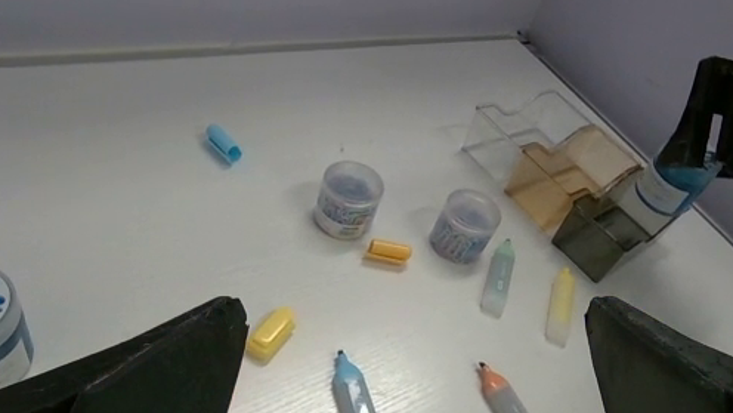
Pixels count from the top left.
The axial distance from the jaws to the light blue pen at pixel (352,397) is 11 centimeters.
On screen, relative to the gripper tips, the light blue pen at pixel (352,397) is lower.
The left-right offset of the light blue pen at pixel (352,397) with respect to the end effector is 6 centimeters to the left.
